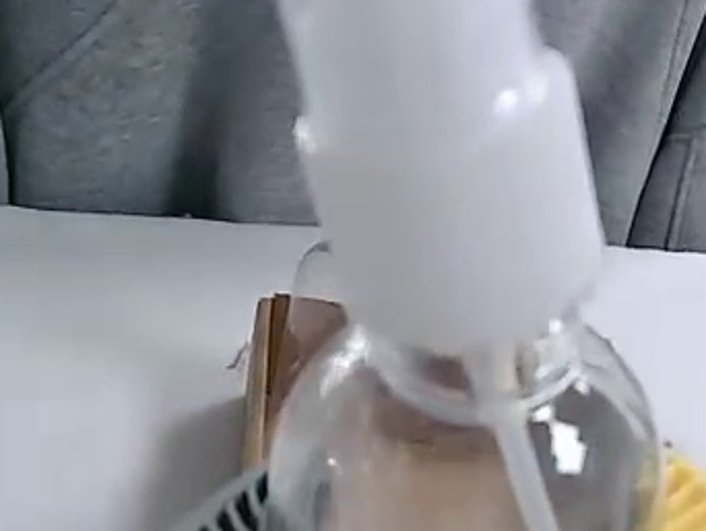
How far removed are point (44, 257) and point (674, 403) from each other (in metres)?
0.300

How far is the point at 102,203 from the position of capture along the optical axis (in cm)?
48.4

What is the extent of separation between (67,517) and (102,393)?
6.1 centimetres

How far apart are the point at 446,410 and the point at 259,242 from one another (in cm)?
39.7

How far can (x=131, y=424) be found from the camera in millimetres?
366

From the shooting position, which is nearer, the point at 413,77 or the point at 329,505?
the point at 413,77

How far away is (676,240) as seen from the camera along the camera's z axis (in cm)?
55.3

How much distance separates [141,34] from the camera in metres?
0.420

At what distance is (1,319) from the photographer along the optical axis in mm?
400

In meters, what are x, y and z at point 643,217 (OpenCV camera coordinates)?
(0.174, -0.029, 0.548)

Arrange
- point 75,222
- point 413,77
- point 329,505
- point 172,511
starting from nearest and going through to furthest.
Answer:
point 413,77, point 329,505, point 172,511, point 75,222

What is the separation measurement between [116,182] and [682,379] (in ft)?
0.979

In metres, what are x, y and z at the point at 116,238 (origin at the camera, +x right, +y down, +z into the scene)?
(-0.112, -0.013, 0.456)

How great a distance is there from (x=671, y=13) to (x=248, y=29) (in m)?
0.208

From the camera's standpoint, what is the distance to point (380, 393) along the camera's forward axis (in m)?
0.084

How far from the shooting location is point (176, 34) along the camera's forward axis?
16.59 inches

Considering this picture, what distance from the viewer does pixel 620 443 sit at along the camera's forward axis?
0.283 feet

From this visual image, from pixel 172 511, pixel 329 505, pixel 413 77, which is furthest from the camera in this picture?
pixel 172 511

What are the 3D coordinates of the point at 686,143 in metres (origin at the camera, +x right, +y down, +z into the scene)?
(0.188, -0.069, 0.512)

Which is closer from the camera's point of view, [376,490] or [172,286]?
[376,490]

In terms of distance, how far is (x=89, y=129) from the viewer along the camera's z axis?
45.5cm

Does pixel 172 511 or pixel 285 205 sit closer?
pixel 172 511

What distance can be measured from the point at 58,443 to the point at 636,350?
0.275 meters
